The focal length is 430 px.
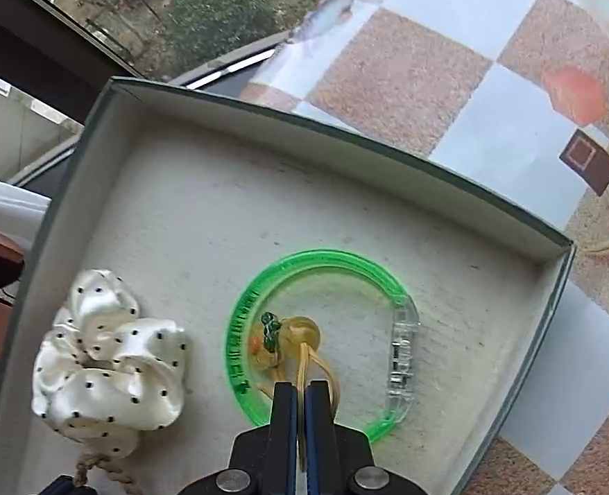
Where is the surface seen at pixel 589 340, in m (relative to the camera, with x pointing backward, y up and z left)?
(-0.139, -0.034, -0.113)

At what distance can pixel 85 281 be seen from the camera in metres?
0.178

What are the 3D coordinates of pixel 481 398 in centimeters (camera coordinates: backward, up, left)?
(-14.2, -5.5, -6.7)

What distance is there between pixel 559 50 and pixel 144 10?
2.157 metres

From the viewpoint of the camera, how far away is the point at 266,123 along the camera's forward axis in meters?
0.164

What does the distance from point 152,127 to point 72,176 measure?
0.163 ft

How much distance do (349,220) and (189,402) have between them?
0.345ft

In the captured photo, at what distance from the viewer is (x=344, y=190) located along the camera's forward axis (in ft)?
0.573

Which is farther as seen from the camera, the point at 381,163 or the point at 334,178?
the point at 334,178

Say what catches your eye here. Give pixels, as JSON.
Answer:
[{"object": "green bangle", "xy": [308, 267]}, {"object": "yellow elastic hair tie", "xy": [318, 371]}]

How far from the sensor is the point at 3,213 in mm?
518

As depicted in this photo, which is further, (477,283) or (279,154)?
(279,154)

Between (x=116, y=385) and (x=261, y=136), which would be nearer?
(x=116, y=385)

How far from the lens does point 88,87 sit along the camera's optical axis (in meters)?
0.512

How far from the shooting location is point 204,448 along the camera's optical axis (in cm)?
16.9

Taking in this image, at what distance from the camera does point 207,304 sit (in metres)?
0.182

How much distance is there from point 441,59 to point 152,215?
0.156 metres

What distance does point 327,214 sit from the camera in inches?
6.87
